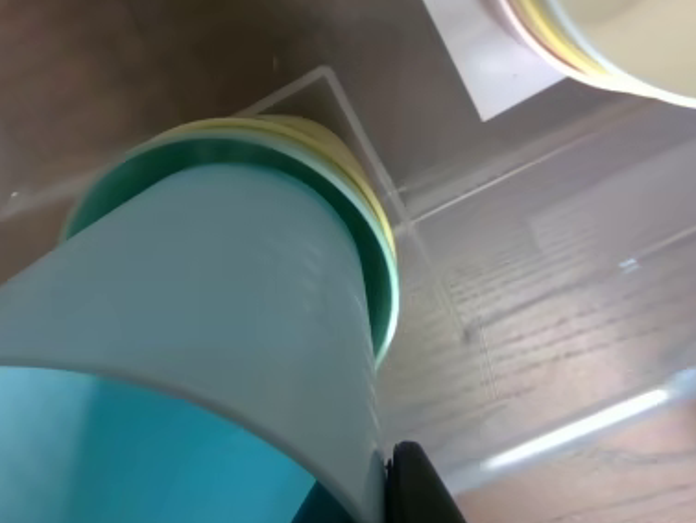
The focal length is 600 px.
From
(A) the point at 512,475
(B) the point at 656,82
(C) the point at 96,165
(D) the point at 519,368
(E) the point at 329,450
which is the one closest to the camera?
(E) the point at 329,450

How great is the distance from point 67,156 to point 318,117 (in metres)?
0.103

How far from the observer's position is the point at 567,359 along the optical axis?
0.262 meters

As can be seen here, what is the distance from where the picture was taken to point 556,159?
0.232m

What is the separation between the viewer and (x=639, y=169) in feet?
0.760

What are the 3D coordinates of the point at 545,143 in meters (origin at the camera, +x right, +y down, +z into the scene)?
(0.077, -0.046, 0.230)

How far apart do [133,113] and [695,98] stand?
0.199 metres

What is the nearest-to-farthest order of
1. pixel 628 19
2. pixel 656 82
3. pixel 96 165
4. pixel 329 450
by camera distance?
1. pixel 329 450
2. pixel 656 82
3. pixel 628 19
4. pixel 96 165

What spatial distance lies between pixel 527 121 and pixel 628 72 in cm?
12.8

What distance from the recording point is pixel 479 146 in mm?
232

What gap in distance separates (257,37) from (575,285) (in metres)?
0.162

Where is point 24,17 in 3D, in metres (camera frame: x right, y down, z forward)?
(-0.121, -0.091, 0.226)

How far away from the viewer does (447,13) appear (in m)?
0.213

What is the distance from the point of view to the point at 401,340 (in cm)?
26.3

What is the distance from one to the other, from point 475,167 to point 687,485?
19.0cm

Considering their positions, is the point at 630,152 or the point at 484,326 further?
the point at 484,326

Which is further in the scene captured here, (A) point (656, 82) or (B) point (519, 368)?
(B) point (519, 368)

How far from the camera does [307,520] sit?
0.069 m

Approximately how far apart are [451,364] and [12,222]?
198 mm

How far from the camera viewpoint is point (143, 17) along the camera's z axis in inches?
8.78

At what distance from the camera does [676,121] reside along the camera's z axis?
0.737 ft

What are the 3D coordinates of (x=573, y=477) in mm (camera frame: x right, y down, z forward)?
(109, 104, 285)
